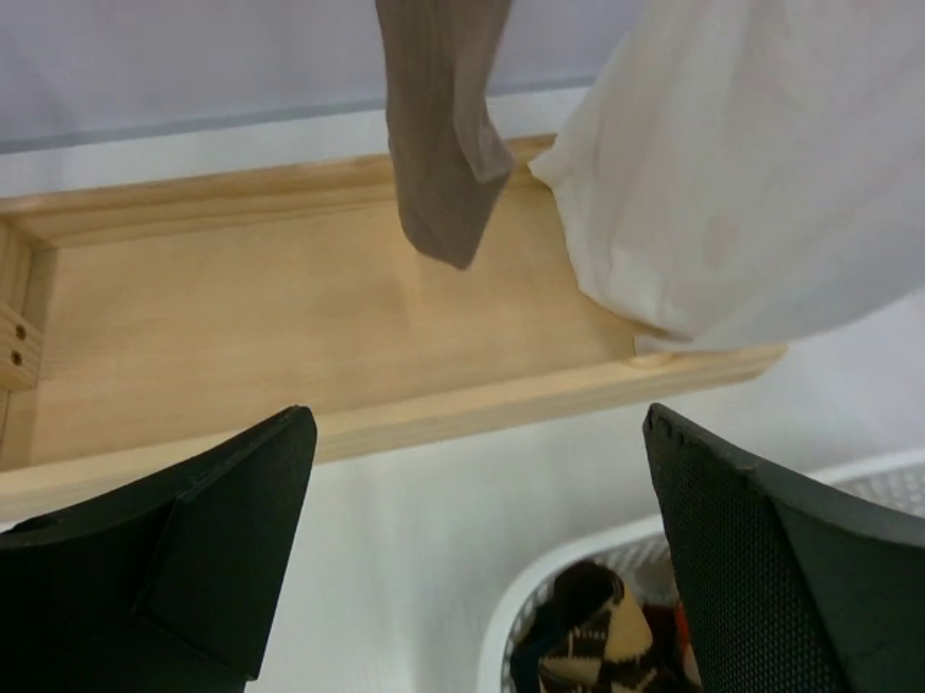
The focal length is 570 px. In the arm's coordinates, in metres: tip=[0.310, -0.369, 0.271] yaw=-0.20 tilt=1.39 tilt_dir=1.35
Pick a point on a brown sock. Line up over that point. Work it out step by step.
Brown sock: at (435, 97)
Where the gripper would land: (446, 567)
Gap right in the image ≈ -0.014 m
Gap up in the image ≈ 0.142 m
Image right, in the arm's axes = (cos(yaw), sin(yaw)) = (cos(-0.20), sin(-0.20)) = (0.980, -0.199)
Image up, in the arm's axes = (-sin(yaw), cos(yaw)) = (0.199, 0.980)
Move = gap right × image right + gap up × image up = -0.014 × (0.980, -0.199) + 0.142 × (0.199, 0.980) = (0.015, 0.142) m
New position = tip + move = (0.310, -0.369) + (0.015, 0.142) = (0.325, -0.227) m
Length of the move = √(0.015² + 0.142²) = 0.143 m
Lined up before the move (within 0.02 m)? 0.143 ≥ 0.02, so no
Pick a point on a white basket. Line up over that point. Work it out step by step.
White basket: at (891, 480)
Where the gripper would land: (446, 567)
Gap right in the image ≈ 0.267 m
Gap up in the image ≈ 0.041 m
Image right, in the arm's axes = (cos(yaw), sin(yaw)) = (cos(-0.20), sin(-0.20)) = (0.980, -0.199)
Image up, in the arm's axes = (-sin(yaw), cos(yaw)) = (0.199, 0.980)
Move = gap right × image right + gap up × image up = 0.267 × (0.980, -0.199) + 0.041 × (0.199, 0.980) = (0.270, -0.013) m
New position = tip + move = (0.310, -0.369) + (0.270, -0.013) = (0.580, -0.382) m
Length of the move = √(0.270² + (-0.013)²) = 0.270 m
Lined up before the move (within 0.02 m)? 0.270 ≥ 0.02, so no
